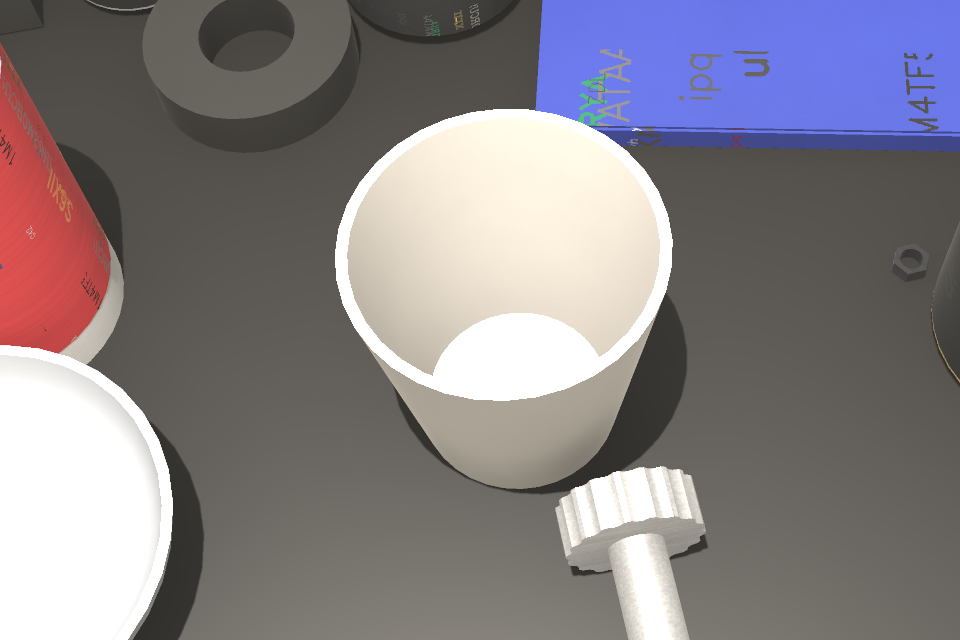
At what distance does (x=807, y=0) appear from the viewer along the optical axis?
0.507 metres

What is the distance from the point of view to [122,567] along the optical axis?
43.3 centimetres

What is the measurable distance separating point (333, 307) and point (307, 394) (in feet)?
0.099

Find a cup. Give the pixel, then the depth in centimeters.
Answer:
[507, 286], 45.5 centimeters

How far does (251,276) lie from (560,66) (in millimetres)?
121

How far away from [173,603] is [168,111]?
16.6 cm

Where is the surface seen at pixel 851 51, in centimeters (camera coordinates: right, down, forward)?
(12.0, -8.7, 49.6)

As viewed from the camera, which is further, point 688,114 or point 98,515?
point 688,114

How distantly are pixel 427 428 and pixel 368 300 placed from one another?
0.140 ft

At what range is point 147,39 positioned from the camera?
50.6 centimetres

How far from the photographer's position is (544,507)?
44.0cm

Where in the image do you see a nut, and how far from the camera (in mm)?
[914,254], 468 mm

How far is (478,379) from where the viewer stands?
0.456 m

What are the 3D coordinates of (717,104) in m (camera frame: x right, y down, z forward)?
(0.076, -0.069, 0.490)

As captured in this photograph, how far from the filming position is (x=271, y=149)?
0.505 m

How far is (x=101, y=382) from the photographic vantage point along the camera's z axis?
0.429 metres

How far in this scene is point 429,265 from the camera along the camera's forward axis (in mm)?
432

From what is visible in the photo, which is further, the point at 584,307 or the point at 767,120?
the point at 767,120

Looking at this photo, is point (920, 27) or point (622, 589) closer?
point (622, 589)
